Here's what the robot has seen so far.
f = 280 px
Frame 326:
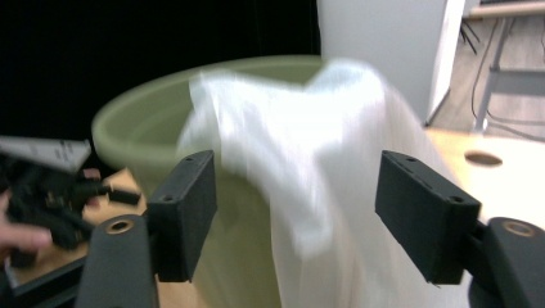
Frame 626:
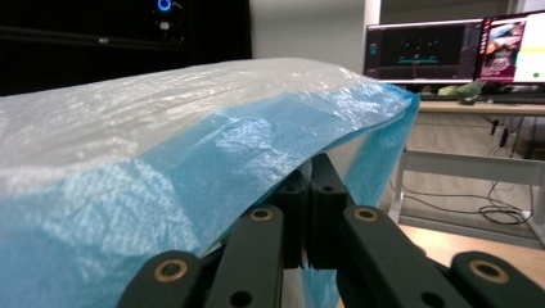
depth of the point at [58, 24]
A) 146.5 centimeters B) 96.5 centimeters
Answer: B) 96.5 centimeters
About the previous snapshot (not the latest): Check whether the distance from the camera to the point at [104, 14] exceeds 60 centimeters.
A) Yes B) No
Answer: A) Yes
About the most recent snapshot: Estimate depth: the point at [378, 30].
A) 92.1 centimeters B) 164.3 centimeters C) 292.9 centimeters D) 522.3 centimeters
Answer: B) 164.3 centimeters
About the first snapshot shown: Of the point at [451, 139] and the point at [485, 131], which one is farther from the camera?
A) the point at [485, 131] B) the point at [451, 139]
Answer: A) the point at [485, 131]
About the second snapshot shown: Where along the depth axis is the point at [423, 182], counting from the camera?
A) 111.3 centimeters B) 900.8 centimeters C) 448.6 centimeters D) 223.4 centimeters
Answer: D) 223.4 centimeters
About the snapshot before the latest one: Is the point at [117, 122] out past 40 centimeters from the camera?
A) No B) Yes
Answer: A) No
